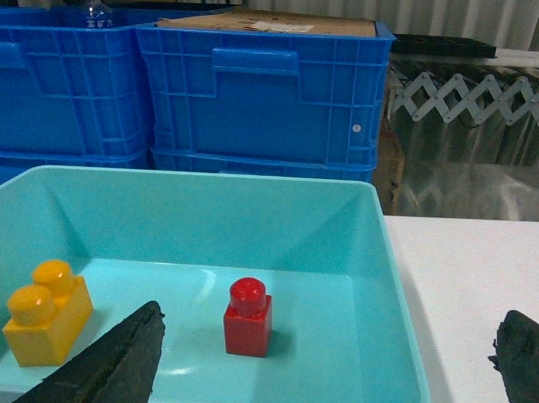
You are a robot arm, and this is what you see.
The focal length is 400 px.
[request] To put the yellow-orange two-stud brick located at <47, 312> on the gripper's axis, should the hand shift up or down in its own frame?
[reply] Move down.
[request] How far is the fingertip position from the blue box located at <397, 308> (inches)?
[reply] approx 5.1 inches
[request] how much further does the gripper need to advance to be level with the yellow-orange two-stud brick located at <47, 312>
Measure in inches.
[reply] 5.1 inches ahead.
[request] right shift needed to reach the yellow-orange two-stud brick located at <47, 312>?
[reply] nope
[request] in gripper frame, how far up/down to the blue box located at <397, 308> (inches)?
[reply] For the arm to point straight at the blue box located at <397, 308>, its up/down shift in the gripper's own frame is 3.1 inches down.
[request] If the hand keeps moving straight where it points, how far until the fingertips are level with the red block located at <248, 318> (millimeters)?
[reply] I'd say 139 millimeters.
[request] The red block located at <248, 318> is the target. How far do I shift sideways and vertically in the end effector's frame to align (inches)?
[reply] The gripper should go 1.7 inches to the left and 5.1 inches down.
